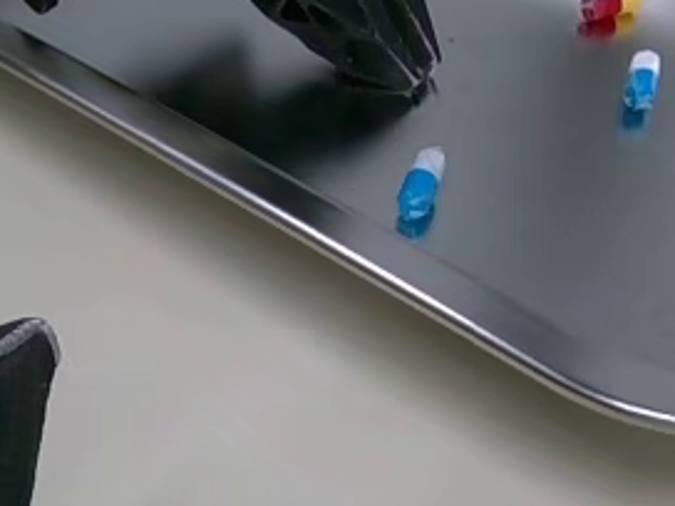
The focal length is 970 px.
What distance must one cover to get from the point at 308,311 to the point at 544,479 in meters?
0.059

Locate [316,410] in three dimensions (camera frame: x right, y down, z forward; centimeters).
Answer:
(-0.4, 3.0, 18.0)

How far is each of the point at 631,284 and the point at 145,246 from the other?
0.345 ft

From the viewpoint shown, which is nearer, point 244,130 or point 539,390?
point 539,390

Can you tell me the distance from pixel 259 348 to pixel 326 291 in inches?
0.81

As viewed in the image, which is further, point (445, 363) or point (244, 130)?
point (244, 130)

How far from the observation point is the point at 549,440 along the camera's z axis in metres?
0.174

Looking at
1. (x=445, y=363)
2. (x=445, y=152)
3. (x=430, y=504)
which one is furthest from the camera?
(x=445, y=152)

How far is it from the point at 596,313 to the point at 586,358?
4.1 centimetres

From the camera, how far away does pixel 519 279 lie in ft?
0.673

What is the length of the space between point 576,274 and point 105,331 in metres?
0.099

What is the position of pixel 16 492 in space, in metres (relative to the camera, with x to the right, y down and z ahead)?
(-0.030, 0.022, 0.088)

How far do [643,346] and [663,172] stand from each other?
0.191 feet

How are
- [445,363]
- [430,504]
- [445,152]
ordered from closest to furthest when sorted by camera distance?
[430,504]
[445,363]
[445,152]

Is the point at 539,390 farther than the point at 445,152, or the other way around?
the point at 445,152

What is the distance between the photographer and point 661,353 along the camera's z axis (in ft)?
0.621

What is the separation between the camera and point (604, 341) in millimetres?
192

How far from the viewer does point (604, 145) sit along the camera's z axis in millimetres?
240

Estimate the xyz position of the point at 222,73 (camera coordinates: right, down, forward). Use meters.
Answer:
(-0.031, -0.048, 0.264)

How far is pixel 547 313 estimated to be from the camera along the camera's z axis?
19.7cm

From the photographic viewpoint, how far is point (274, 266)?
0.684 ft

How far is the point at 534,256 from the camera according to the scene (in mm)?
210

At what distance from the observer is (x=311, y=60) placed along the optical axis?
26.9 centimetres
